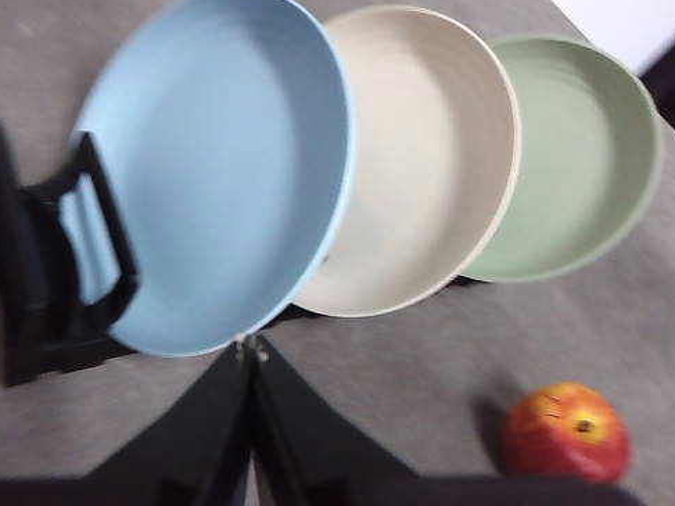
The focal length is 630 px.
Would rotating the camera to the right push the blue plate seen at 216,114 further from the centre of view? yes
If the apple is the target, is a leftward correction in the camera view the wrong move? yes
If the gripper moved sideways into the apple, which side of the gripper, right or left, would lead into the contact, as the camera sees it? right
